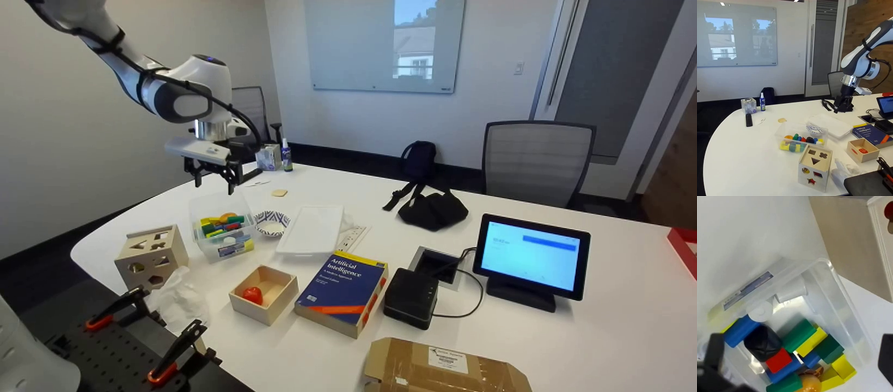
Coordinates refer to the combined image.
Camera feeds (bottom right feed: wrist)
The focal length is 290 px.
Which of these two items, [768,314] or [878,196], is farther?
[768,314]

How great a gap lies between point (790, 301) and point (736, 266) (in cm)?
11.4

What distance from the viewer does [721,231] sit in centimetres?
40.3

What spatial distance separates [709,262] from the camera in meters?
0.412

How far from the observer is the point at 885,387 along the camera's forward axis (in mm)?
660

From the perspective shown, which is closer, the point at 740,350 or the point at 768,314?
the point at 768,314

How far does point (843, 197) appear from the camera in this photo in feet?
1.174

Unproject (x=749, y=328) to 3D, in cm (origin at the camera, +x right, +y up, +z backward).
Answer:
(-7.1, -5.4, -44.0)

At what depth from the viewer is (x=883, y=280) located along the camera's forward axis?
37.9 cm

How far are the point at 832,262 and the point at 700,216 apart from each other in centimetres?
22.2

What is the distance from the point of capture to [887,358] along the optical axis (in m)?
0.159

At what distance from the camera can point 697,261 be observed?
0.404 metres

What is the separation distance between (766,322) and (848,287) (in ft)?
0.516

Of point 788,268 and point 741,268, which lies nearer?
point 788,268

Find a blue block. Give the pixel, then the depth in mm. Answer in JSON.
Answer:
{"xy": [740, 330], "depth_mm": 436}

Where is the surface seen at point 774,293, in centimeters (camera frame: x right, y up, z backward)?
(-2.8, 0.1, -38.0)

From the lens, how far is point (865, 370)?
616 mm

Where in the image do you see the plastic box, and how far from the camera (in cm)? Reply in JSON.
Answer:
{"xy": [834, 296], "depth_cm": 42.1}

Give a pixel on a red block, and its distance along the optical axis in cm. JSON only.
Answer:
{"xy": [779, 361], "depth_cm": 48.6}

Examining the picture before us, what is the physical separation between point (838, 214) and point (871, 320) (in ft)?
0.837
